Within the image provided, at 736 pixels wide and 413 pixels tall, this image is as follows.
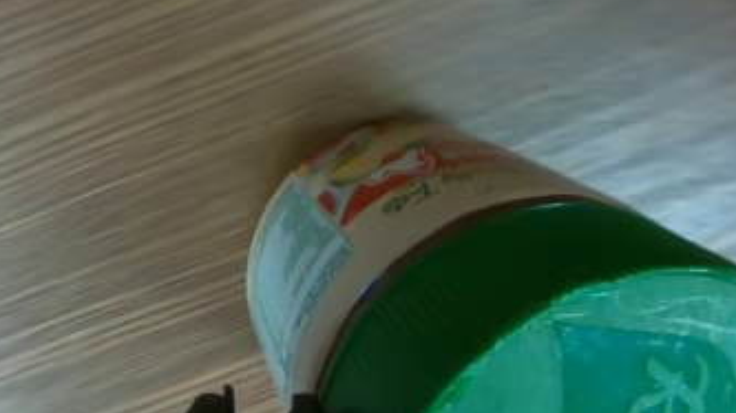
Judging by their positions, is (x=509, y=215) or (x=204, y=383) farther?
(x=204, y=383)

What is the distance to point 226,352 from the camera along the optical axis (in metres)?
0.164

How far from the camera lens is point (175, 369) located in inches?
6.35

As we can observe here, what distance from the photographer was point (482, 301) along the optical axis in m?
0.089

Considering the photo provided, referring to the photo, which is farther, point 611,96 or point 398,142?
point 611,96

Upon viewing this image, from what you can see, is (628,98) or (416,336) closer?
(416,336)

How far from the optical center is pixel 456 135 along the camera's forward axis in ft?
0.489

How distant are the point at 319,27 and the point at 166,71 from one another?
0.109 ft

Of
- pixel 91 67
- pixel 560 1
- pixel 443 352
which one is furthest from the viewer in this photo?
pixel 560 1

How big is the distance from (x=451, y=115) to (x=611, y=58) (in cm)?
4.0

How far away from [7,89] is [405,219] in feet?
0.273

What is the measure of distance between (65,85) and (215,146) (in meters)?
0.033

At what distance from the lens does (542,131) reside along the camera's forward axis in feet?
0.568

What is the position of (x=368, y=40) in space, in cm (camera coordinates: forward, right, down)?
(15.3, 0.0, -3.5)

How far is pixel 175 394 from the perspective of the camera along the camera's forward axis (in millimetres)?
163

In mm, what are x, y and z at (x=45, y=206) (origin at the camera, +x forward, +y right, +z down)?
(141, -67, 0)

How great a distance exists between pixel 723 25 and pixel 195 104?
0.126 m

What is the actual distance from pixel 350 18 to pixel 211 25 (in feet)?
0.097

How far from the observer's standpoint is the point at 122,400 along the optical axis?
0.523 ft

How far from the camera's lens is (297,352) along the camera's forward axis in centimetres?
11.1

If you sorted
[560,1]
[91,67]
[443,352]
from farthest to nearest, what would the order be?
[560,1], [91,67], [443,352]

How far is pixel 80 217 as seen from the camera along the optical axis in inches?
5.67

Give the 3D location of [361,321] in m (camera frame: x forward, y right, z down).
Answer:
(0.098, -0.001, 0.015)
